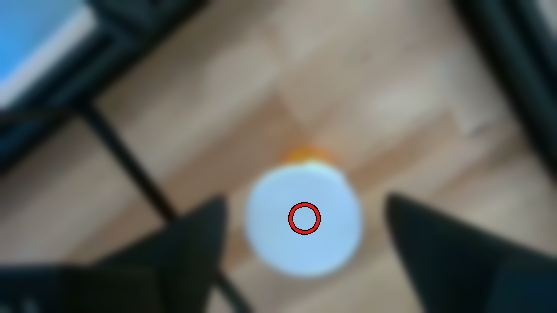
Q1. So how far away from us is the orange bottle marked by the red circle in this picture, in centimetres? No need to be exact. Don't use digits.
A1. Eleven centimetres

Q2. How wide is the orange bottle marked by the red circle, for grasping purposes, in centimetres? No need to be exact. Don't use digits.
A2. Five centimetres

